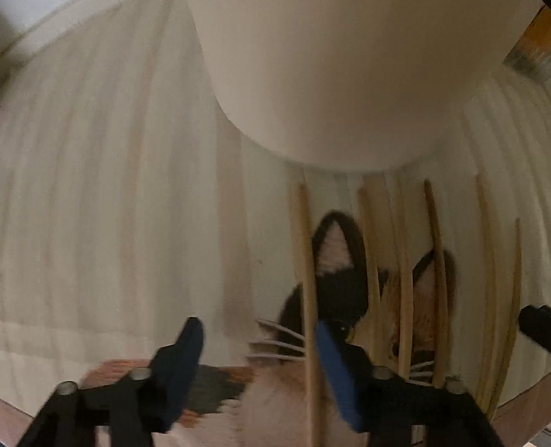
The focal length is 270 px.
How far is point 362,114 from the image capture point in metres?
0.089

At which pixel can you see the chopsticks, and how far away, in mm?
(441, 291), 125 mm

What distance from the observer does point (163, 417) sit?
0.055 metres

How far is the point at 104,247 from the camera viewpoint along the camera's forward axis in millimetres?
135

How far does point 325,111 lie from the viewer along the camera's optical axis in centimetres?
9.3

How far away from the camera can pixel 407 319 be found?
0.400 feet

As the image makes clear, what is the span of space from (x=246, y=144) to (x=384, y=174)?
0.265 feet

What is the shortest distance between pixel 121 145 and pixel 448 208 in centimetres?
21.3

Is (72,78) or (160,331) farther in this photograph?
(72,78)

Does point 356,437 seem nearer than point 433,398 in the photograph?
No

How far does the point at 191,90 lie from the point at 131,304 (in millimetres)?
143

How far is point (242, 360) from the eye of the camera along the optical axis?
0.397 feet

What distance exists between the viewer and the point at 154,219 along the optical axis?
0.454 ft

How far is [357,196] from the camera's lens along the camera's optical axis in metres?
0.140

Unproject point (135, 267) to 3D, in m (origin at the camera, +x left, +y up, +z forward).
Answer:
(0.079, -0.023, 0.132)

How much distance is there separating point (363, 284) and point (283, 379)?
2.55 inches

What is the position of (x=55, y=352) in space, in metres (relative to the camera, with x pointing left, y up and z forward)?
(0.153, -0.085, 0.119)

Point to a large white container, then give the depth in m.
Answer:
(326, 61), 0.068 m
